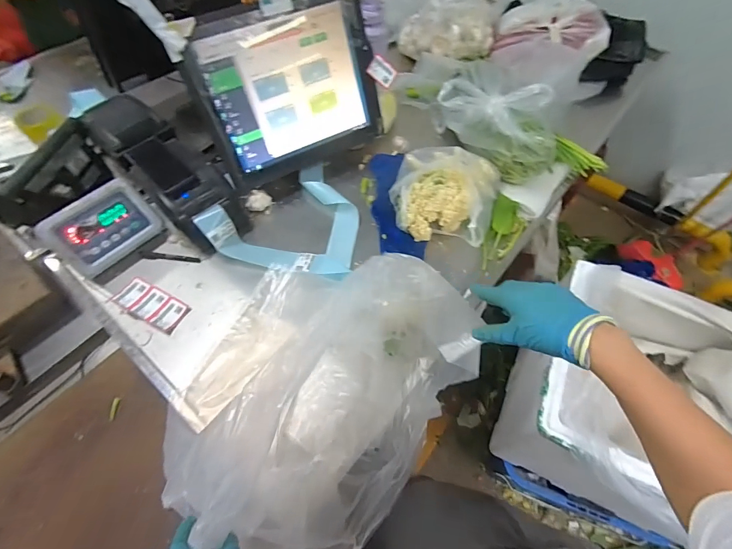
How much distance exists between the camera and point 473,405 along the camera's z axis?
1.44 metres

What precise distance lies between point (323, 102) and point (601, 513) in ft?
4.16

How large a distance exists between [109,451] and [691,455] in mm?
1059

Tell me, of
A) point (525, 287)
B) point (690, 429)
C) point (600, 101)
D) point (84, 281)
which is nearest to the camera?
point (690, 429)

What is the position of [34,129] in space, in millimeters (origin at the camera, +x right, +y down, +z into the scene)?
(-928, -409, 1080)

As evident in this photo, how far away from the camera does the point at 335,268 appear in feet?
2.78

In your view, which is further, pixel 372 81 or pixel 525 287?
pixel 372 81

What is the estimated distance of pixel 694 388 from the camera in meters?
0.90

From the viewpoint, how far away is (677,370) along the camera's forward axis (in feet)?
3.15

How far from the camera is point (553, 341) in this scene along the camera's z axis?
0.37 meters

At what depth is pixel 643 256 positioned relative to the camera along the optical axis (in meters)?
1.66

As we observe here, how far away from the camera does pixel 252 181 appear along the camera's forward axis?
910mm

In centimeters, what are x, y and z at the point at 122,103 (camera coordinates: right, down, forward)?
(-61.4, -43.2, 96.3)

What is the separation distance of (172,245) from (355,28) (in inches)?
25.68

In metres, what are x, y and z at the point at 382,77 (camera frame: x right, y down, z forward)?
(0.043, -0.482, 0.908)

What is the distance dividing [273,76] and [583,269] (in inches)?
33.42

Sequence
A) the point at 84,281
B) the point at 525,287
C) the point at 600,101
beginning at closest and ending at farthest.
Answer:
the point at 525,287, the point at 84,281, the point at 600,101

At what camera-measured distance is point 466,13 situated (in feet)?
3.75

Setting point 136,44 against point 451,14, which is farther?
point 451,14

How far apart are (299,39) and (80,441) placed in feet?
3.35

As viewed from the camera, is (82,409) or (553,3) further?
(553,3)

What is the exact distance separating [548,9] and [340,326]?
111.4cm

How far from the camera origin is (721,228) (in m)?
1.56
